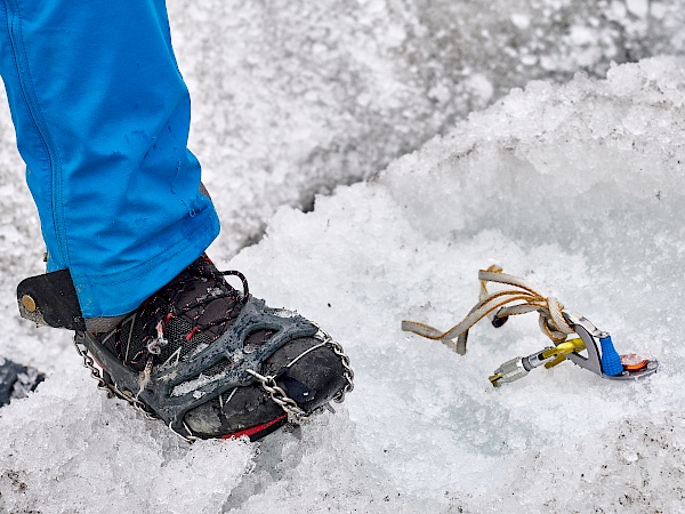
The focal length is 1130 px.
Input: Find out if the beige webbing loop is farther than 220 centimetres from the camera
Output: No
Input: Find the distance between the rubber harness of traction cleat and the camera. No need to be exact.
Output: Looks like 100 centimetres.
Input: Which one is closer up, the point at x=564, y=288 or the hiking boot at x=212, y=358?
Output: The hiking boot at x=212, y=358, by the look of it.
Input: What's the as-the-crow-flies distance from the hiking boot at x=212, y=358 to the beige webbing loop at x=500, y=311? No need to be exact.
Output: Just about 29 centimetres.
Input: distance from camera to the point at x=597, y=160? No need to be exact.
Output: Somewhere near 125 centimetres.
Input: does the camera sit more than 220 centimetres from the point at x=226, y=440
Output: No
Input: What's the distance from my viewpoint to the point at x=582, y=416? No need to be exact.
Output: It's 99 centimetres away.
